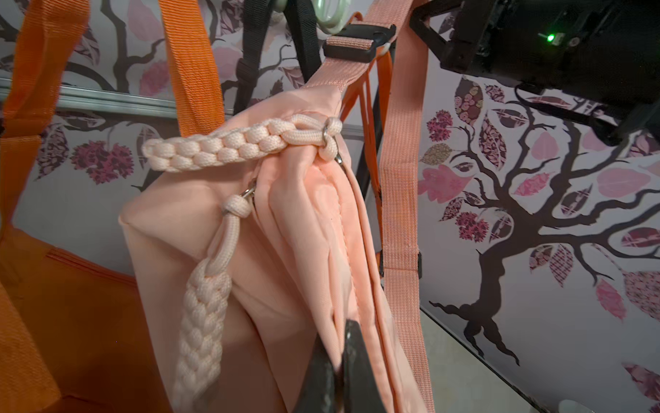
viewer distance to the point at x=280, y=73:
23in.
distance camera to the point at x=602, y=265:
20in.
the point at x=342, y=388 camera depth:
3in.
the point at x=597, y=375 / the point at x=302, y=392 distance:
33in.
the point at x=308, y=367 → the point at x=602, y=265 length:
29in.
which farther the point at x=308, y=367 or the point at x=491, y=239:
The point at x=491, y=239.
